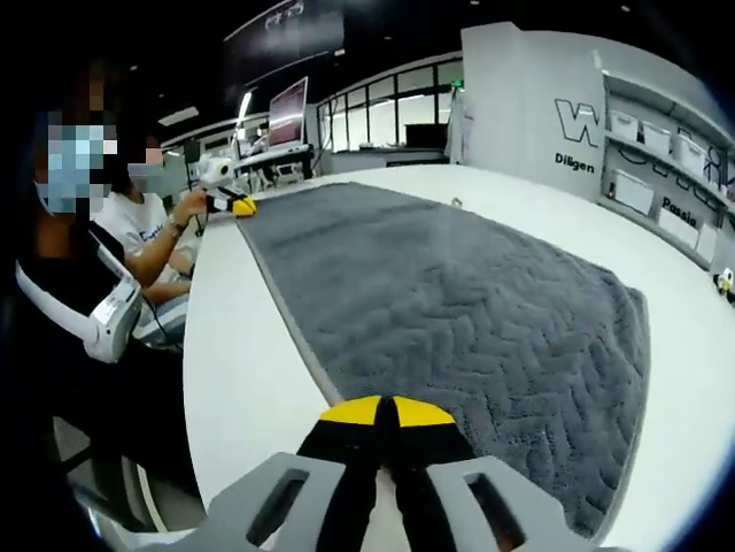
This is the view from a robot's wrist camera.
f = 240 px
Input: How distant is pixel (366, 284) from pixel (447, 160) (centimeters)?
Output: 282.3 cm.
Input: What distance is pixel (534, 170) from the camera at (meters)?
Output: 2.023 m.
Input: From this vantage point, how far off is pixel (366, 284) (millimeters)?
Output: 214 mm.
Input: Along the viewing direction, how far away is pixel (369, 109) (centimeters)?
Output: 437.6 cm.
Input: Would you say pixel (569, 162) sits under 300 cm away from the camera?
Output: Yes.
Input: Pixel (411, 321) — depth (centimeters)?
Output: 17.2 cm.
